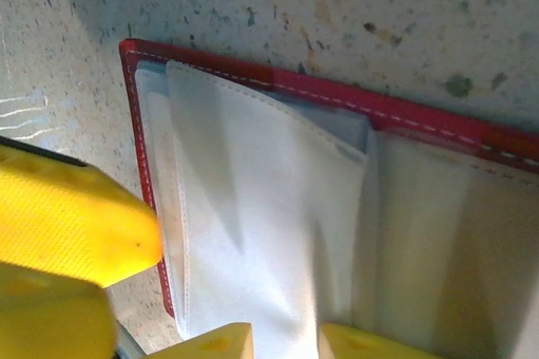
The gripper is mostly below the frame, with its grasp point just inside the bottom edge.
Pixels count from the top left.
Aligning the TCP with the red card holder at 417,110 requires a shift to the right.
